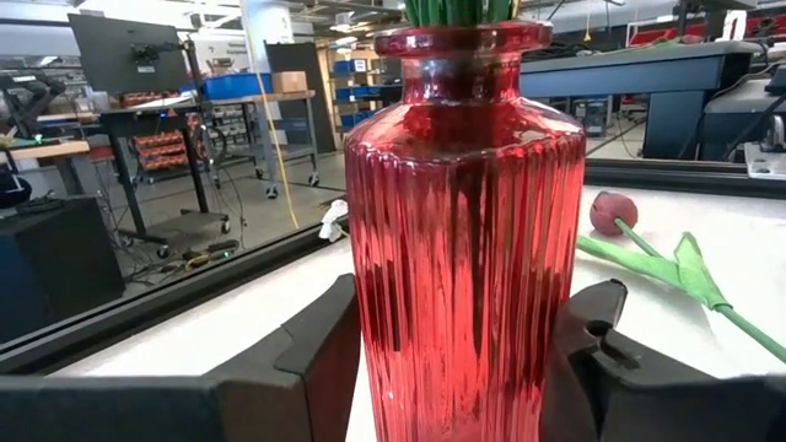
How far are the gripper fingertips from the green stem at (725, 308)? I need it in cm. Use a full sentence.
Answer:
The green stem at (725, 308) is located 16.3 centimeters from the end effector's fingertips.
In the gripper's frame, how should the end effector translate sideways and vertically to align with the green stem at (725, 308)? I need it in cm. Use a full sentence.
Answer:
It's 14.3 centimeters to the right and 4.4 centimeters down in the gripper's frame.
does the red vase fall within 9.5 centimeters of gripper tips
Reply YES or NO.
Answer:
YES
